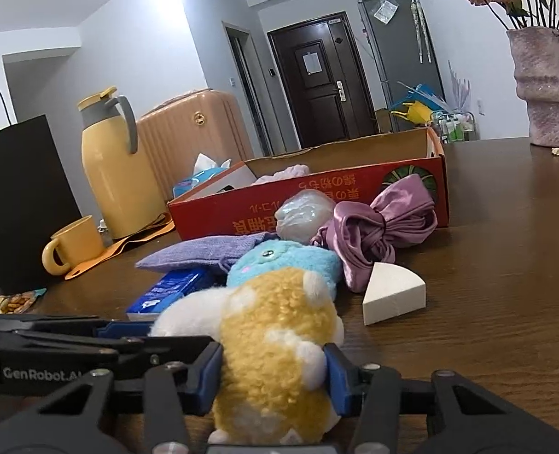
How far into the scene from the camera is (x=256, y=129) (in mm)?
3790

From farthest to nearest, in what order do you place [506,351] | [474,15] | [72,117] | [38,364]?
[72,117] > [474,15] > [506,351] > [38,364]

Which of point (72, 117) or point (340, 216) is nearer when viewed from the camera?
point (340, 216)

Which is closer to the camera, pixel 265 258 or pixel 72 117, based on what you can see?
pixel 265 258

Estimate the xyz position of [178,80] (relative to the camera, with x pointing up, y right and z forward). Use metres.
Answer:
(1.350, -0.897, 2.824)

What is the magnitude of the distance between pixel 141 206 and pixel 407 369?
615mm

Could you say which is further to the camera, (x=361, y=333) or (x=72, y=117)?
(x=72, y=117)

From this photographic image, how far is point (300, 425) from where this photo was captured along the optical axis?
0.11m

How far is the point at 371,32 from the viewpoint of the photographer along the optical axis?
266.5cm

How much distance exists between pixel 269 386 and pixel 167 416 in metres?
0.05

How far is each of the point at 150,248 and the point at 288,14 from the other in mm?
4864

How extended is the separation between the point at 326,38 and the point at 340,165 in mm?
4567

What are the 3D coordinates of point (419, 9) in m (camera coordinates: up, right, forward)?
(1.962, 1.215, 2.396)

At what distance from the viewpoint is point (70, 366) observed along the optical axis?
0.358 feet

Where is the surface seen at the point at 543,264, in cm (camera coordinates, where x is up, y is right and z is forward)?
(-2.1, 20.3, 20.6)

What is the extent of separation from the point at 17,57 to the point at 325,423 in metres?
3.80

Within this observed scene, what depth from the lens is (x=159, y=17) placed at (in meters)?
2.63

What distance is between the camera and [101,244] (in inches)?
23.60

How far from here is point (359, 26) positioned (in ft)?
13.34

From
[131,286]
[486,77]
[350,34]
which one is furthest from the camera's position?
[350,34]

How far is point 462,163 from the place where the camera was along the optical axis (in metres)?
0.51

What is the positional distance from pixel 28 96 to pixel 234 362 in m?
4.87

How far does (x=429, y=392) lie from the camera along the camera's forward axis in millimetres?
79
